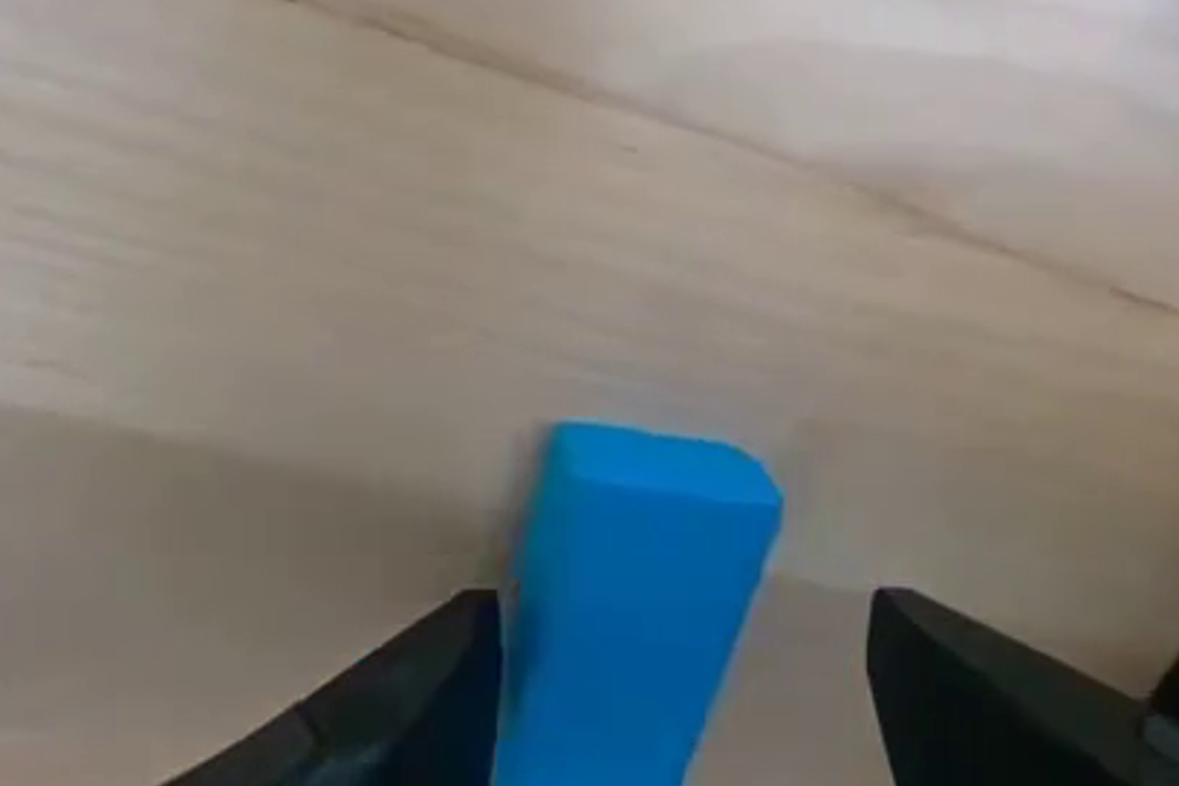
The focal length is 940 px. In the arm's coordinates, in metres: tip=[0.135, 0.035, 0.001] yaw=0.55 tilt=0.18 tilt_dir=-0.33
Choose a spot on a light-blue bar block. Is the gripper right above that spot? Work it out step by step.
Light-blue bar block: pixel (654, 518)
Spot straight below the gripper: (705, 632)
Gap right in the image ≈ -0.007 m
Gap up in the image ≈ 0.016 m
Image right, in the arm's axes = (cos(yaw), sin(yaw)) = (cos(0.55), sin(0.55)) = (0.853, 0.523)
Image up, in the arm's axes = (-sin(yaw), cos(yaw)) = (-0.523, 0.853)
Move = gap right × image right + gap up × image up = -0.007 × (0.853, 0.523) + 0.016 × (-0.523, 0.853) = (-0.014, 0.010) m
New position = tip + move = (0.135, 0.035) + (-0.014, 0.010) = (0.121, 0.045) m
Length of the move = √((-0.014)² + 0.010²) = 0.017 m
Lined up (within 0.02 m)? 0.017 < 0.02, so yes
